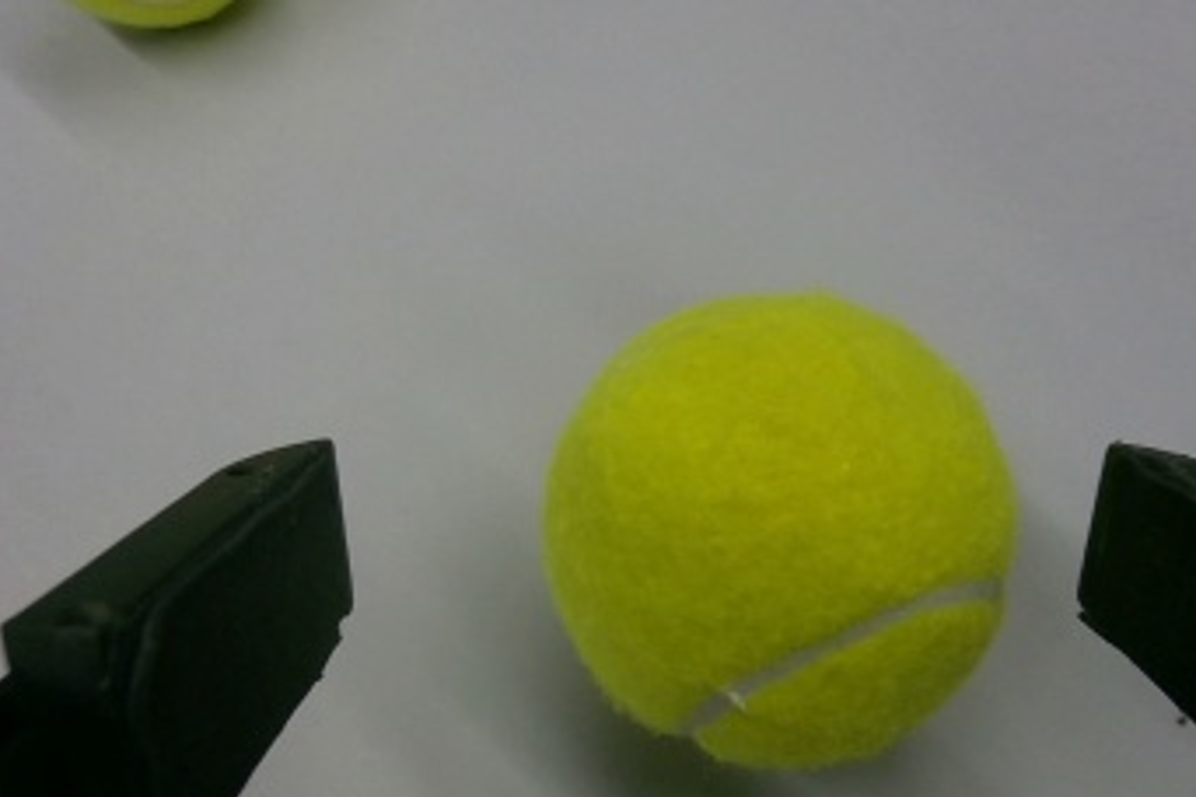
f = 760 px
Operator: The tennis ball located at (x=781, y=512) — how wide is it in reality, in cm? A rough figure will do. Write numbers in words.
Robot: Six centimetres.
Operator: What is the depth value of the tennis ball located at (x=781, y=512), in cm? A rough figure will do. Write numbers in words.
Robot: Eight centimetres.
